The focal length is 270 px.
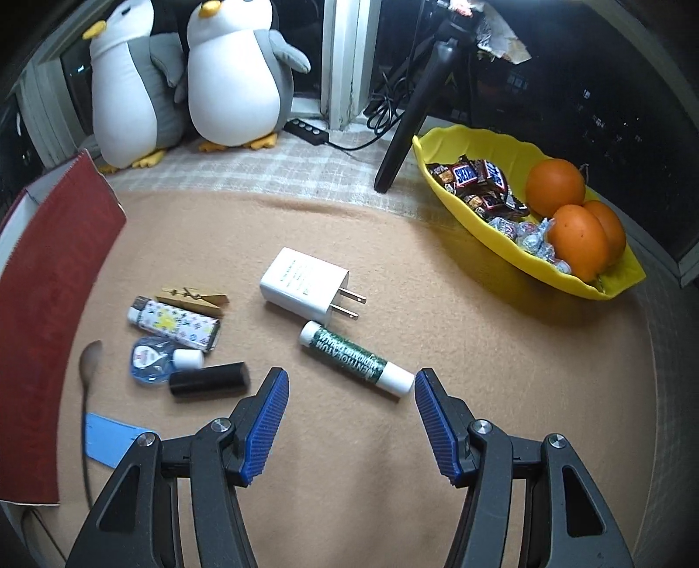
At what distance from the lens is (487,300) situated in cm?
19.2

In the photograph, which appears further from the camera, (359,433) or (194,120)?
(194,120)

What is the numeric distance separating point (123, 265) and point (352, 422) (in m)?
0.240

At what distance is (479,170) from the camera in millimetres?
219

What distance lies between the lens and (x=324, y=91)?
265 mm

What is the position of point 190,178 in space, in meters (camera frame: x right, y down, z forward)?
(-0.181, -0.141, 0.241)

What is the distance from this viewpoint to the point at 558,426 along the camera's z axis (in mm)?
147

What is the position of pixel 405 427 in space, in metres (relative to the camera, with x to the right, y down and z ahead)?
(0.033, 0.075, 0.148)

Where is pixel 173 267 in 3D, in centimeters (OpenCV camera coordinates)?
(-14.6, -3.0, 18.6)

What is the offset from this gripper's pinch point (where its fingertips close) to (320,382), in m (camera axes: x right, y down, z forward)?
(-0.019, 0.011, 0.029)

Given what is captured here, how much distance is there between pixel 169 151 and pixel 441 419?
1.413 ft

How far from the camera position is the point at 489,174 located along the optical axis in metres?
0.207

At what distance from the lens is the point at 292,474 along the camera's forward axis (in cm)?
13.1

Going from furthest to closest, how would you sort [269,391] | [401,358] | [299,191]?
[299,191], [401,358], [269,391]

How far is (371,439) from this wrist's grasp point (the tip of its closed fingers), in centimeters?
4.7

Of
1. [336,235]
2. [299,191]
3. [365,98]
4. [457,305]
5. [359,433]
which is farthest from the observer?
[365,98]

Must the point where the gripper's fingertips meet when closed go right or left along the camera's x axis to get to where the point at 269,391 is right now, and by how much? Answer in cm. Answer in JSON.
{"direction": "left", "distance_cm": 3.2}

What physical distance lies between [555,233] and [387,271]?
16.2cm

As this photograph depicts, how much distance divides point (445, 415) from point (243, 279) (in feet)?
0.532

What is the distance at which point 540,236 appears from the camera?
18.5cm

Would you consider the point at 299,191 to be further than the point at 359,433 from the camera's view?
Yes

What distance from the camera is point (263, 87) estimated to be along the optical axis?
0.204 meters

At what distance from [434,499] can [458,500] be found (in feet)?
0.054

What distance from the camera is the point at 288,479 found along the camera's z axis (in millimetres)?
129

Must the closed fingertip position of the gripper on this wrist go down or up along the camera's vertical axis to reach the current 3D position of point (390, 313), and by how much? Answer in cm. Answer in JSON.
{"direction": "up", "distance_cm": 3.0}

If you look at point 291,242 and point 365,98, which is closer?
point 291,242

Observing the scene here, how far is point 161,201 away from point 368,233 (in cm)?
22.4
